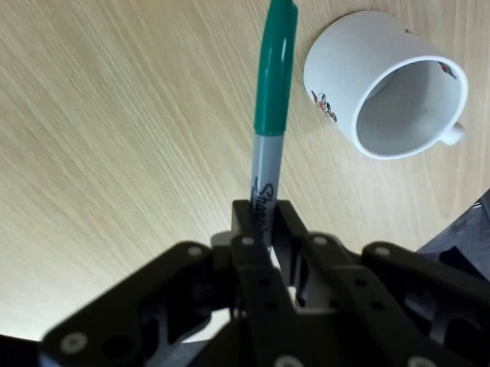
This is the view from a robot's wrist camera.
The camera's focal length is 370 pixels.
[request] In the real world, how long is the mug?
[reply] 15.0 cm.
[request] Estimate how far from the lens the mug is.
[reply] About 36.1 cm from the camera.
[request] I'd like the distance from the camera to the pen.
[reply] Close to 14.4 cm.
